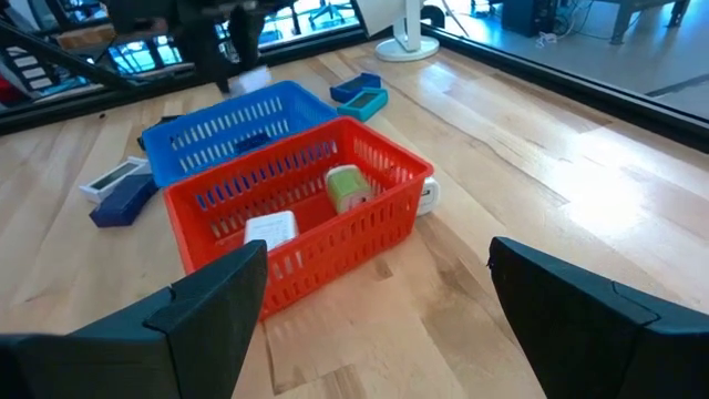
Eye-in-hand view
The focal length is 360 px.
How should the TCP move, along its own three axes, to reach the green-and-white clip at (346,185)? left by 1.6 centimetres; down by 3.1 centimetres; forward by 16.5 centimetres
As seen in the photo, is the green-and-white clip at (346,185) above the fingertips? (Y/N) Y
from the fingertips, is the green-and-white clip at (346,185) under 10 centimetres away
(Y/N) N
